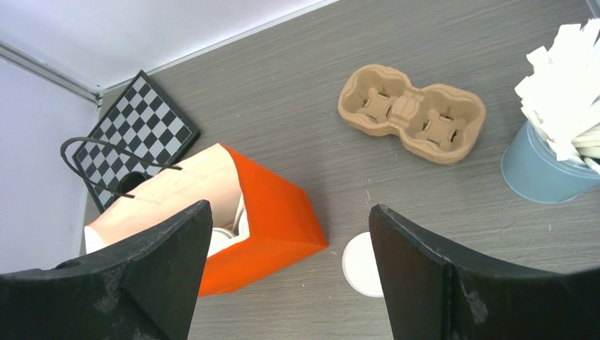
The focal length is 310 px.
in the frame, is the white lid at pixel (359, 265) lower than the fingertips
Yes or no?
yes

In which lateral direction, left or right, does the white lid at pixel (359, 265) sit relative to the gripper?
right

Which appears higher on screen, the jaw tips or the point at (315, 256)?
the jaw tips

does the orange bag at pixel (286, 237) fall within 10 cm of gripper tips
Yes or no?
no

